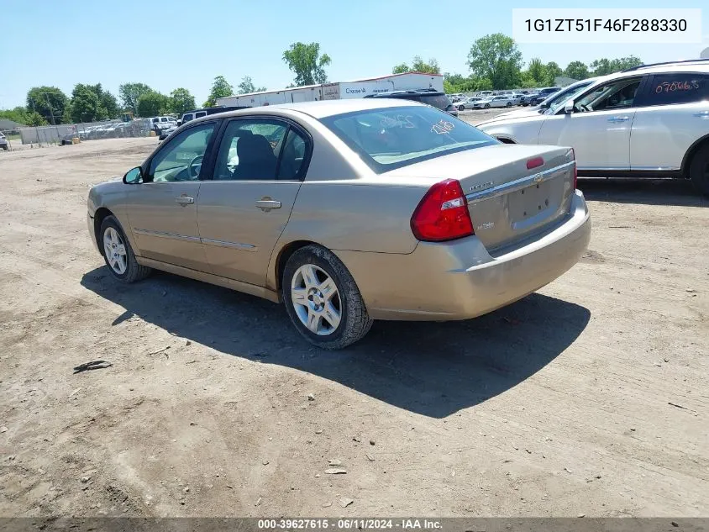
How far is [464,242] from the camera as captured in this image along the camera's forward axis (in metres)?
3.40

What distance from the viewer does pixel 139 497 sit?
2816mm

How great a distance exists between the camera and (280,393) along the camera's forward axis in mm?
3629

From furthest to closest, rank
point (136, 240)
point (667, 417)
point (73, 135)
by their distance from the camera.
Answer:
point (73, 135) → point (136, 240) → point (667, 417)

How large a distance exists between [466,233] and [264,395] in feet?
5.12

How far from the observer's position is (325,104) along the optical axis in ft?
14.9

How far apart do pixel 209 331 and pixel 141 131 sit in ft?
199

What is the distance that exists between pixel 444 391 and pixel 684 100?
6.43 metres

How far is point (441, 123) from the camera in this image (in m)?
4.57

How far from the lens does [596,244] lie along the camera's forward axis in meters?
6.13

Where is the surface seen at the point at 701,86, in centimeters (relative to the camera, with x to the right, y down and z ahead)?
(446, -231, 764)

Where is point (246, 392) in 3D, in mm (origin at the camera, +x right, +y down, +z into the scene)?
(-669, 786, 3681)

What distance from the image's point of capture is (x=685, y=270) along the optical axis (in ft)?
16.8

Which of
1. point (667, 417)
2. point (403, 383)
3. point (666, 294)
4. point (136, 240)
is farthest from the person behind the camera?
point (136, 240)

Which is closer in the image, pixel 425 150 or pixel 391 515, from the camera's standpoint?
pixel 391 515

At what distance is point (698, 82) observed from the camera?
7.66m

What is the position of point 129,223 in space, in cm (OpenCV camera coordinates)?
(-216, -41, 570)

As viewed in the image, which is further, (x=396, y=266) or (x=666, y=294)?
(x=666, y=294)

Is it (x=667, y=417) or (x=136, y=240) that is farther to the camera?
(x=136, y=240)

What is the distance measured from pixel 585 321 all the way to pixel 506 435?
62.9 inches

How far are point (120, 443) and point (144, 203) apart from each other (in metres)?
2.72

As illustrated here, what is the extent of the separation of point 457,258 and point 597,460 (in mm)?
1245

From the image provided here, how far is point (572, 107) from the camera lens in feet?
28.4
